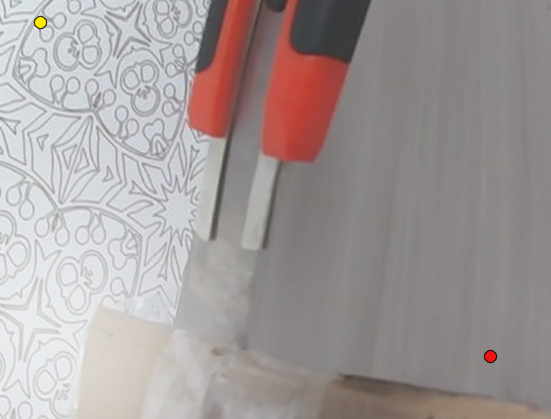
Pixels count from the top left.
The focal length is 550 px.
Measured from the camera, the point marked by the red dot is 23.0 centimetres away.
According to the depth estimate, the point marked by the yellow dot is 37.9 centimetres from the camera.
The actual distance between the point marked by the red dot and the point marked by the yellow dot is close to 38.8 centimetres.
